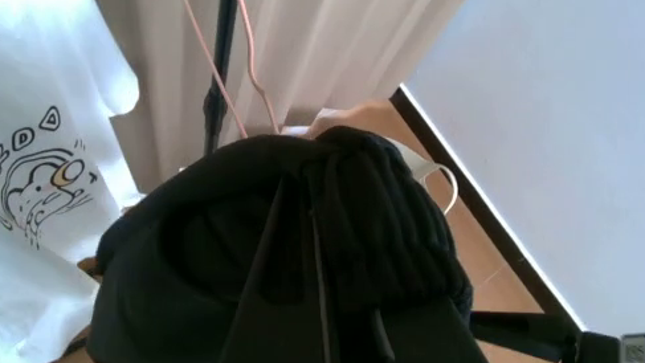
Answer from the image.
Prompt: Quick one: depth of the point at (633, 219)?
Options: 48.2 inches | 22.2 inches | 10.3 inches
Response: 48.2 inches

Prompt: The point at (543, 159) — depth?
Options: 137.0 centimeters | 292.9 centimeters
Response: 137.0 centimeters

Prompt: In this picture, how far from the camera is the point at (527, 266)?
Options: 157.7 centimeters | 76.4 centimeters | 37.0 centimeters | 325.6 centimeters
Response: 157.7 centimeters

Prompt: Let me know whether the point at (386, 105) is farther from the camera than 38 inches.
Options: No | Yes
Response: Yes

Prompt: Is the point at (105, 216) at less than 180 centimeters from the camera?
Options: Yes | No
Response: Yes

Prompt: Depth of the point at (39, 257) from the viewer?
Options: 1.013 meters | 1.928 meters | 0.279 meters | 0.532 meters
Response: 0.532 meters

